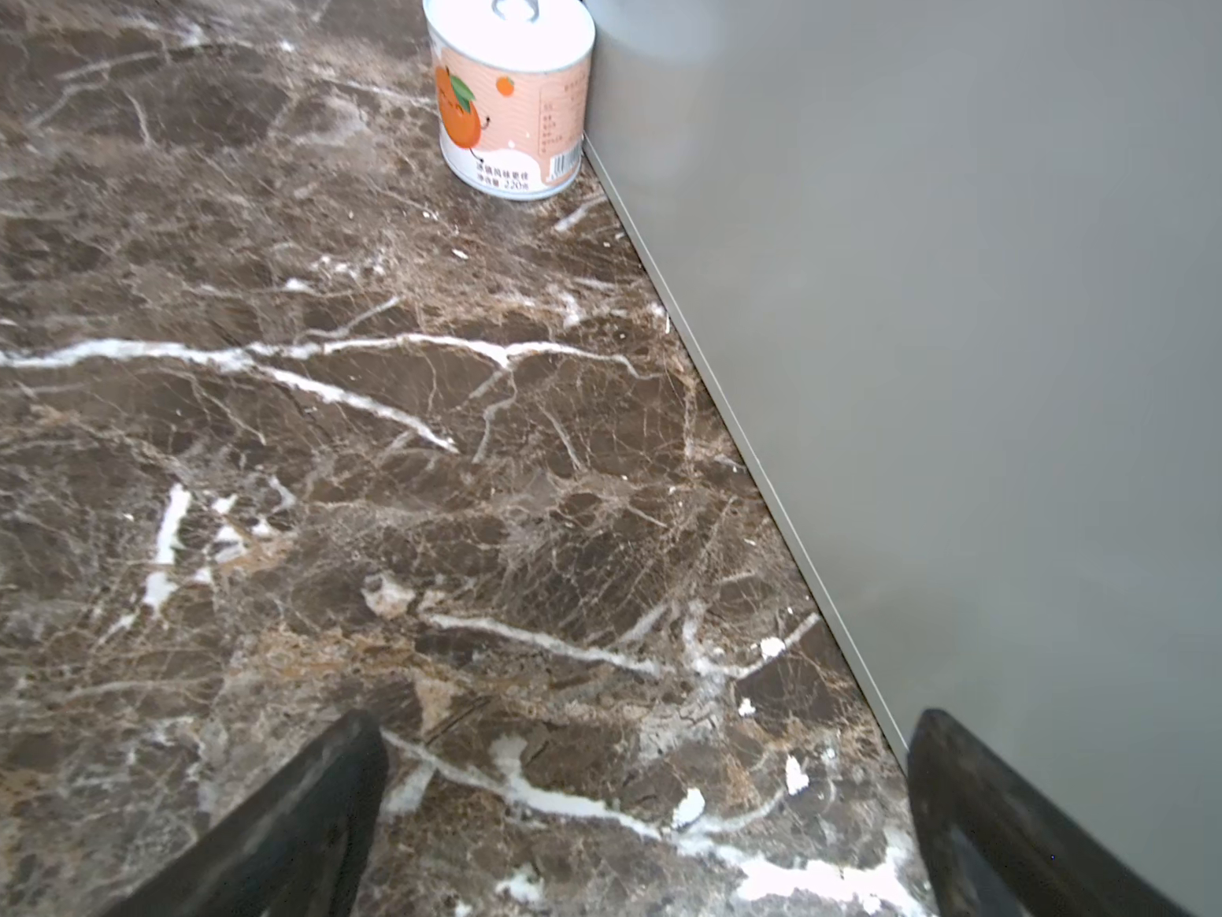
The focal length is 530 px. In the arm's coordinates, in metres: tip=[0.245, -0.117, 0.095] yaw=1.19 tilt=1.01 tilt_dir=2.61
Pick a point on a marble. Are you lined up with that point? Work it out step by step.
Marble: pixel (316, 452)
Where the gripper would land, going straight down: (574, 762)
Offset right in the image: about -0.102 m
Offset up in the image: about 0.095 m
Image right, in the arm's axes = (cos(yaw), sin(yaw)) = (cos(1.19), sin(1.19)) = (0.372, 0.928)
Image up, in the arm's axes = (-sin(yaw), cos(yaw)) = (-0.928, 0.372)
Move = offset right * image right + offset up * image up = -0.102 * (0.372, 0.928) + 0.095 * (-0.928, 0.372) = (-0.126, -0.059) m
Goal = tip + move = (0.245, -0.117) + (-0.126, -0.059) = (0.119, -0.176) m
Distance to move = sqrt((-0.126)^2 + (-0.059)^2) = 0.139 m
Lined up (within 0.02 m)? 0.139 >= 0.02, so no
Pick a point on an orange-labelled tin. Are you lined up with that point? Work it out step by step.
Orange-labelled tin: pixel (510, 28)
Where the gripper would land, going straight down: (574, 762)
Offset right in the image: about -0.052 m
Offset up in the image: about 0.269 m
Image right, in the arm's axes = (cos(yaw), sin(yaw)) = (cos(1.19), sin(1.19)) = (0.372, 0.928)
Image up, in the arm's axes = (-sin(yaw), cos(yaw)) = (-0.928, 0.372)
Move = offset right * image right + offset up * image up = -0.052 * (0.372, 0.928) + 0.269 * (-0.928, 0.372) = (-0.269, 0.052) m
Goal = tip + move = (0.245, -0.117) + (-0.269, 0.052) = (-0.024, -0.065) m
Distance to move = sqrt((-0.269)^2 + 0.052^2) = 0.274 m
Lined up (within 0.02 m)? 0.274 >= 0.02, so no
